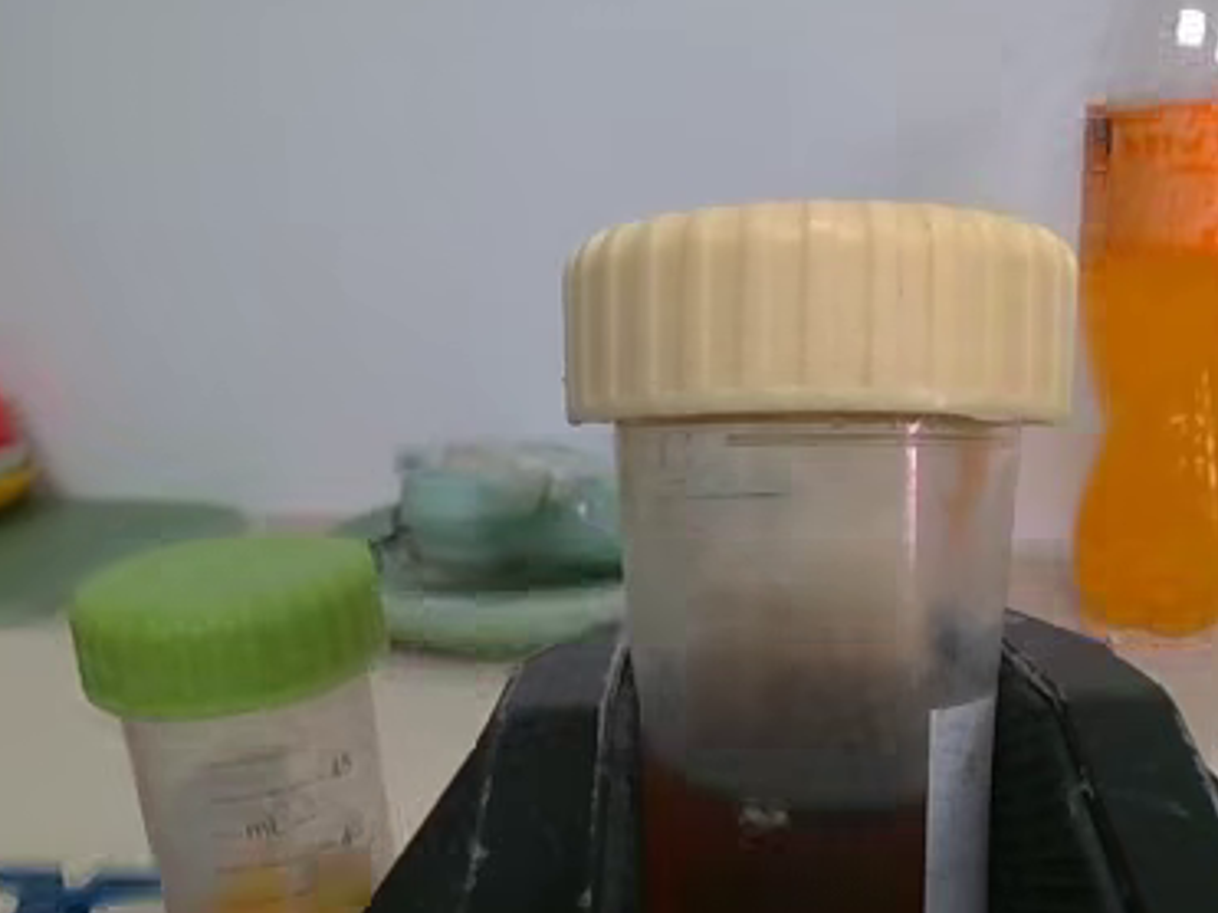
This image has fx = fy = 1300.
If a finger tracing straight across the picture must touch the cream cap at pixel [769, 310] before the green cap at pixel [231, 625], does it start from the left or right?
right
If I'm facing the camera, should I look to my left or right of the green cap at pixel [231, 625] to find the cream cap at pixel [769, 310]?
left
